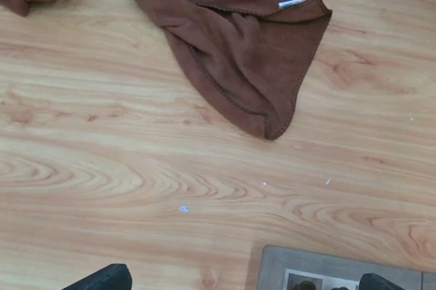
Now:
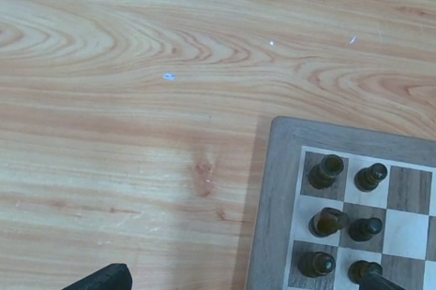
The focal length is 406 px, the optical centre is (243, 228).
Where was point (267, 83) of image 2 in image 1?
[260, 215]
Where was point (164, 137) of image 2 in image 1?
[178, 257]
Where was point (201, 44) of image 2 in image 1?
[209, 184]
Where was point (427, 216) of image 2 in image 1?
out of view
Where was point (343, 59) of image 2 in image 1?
[320, 196]
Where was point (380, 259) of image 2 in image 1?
out of view
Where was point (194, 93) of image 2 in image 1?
[203, 222]
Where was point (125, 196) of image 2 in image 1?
out of view
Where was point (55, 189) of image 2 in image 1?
out of view
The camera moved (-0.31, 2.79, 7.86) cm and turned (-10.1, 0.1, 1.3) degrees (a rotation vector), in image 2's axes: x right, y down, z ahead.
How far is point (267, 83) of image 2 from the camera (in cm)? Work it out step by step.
In image 1: (260, 215)
Lens distortion: small
Corrected for the turn = (260, 215) rotated by (10.1, -0.1, -1.3) degrees = (259, 142)
Disparity in y = 142 - 83 = 59 px
Pixels from centre = 142 - 228 = -86 px
Depth = (focal length * move down - pixels from centre * move ahead) / disparity = (406 * 2.79 - (-86) * 7.86) / 59 = (1132.74 - (-675.96)) / 59 = 1808.7 / 59 = 30.7 cm
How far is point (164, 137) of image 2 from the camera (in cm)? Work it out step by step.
In image 1: (178, 257)
Lens distortion: small
Corrected for the turn = (178, 257) rotated by (10.1, -0.1, -1.3) degrees = (177, 187)
Disparity in y = 187 - 137 = 50 px
Pixels from centre = 187 - 228 = -41 px
Depth = (focal length * move down - pixels from centre * move ahead) / disparity = (406 * 2.79 - (-41) * 7.86) / 50 = (1132.74 - (-322.26)) / 50 = 1455 / 50 = 29.1 cm
